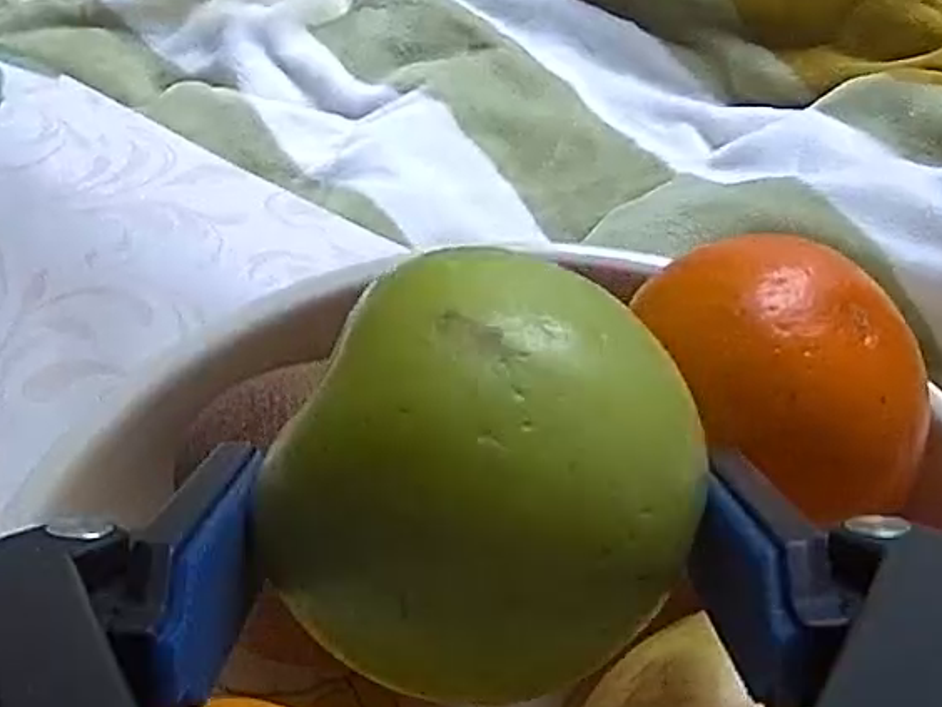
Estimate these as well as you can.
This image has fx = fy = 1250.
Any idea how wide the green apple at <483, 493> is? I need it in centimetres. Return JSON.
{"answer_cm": 3.9}

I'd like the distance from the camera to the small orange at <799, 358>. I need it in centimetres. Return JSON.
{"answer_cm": 18.6}

